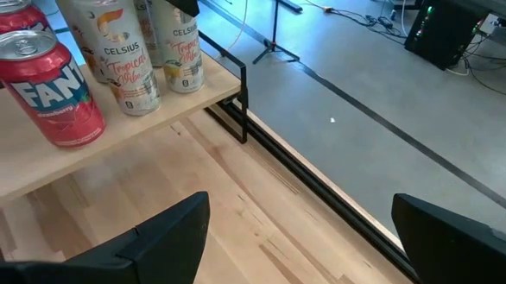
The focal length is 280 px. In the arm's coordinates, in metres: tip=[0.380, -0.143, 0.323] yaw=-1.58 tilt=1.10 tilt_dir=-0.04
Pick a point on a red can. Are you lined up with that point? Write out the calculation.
Red can: pixel (41, 76)
Going straight down, the gripper lands: below the picture
Gap right in the picture ~ -0.235 m
Gap up in the picture ~ 0.170 m
Picture right, in the arm's axes = (cos(yaw), sin(yaw)) = (cos(-1.58), sin(-1.58)) = (-0.009, -1.000)
Picture up, in the arm's axes = (-sin(yaw), cos(yaw)) = (1.000, -0.009)
Move = gap right * picture right + gap up * picture up = -0.235 * (-0.009, -1.000) + 0.170 * (1.000, -0.009) = (0.172, 0.233) m
Target = tip + move = (0.380, -0.143) + (0.172, 0.233) = (0.552, 0.090) m
Length of the move = sqrt(0.172**2 + 0.233**2) = 0.290 m
Lined up (within 0.02 m)? 0.290 >= 0.02, so no
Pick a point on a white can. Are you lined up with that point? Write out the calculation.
White can: pixel (175, 25)
Going straight down, the gripper lands: below the picture
Gap right in the picture ~ -0.142 m
Gap up in the picture ~ 0.299 m
Picture right, in the arm's axes = (cos(yaw), sin(yaw)) = (cos(-1.58), sin(-1.58)) = (-0.009, -1.000)
Picture up, in the arm's axes = (-sin(yaw), cos(yaw)) = (1.000, -0.009)
Move = gap right * picture right + gap up * picture up = -0.142 * (-0.009, -1.000) + 0.299 * (1.000, -0.009) = (0.300, 0.139) m
Target = tip + move = (0.380, -0.143) + (0.300, 0.139) = (0.680, -0.004) m
Length of the move = sqrt(0.300**2 + 0.139**2) = 0.331 m
Lined up (within 0.02 m)? 0.331 >= 0.02, so no
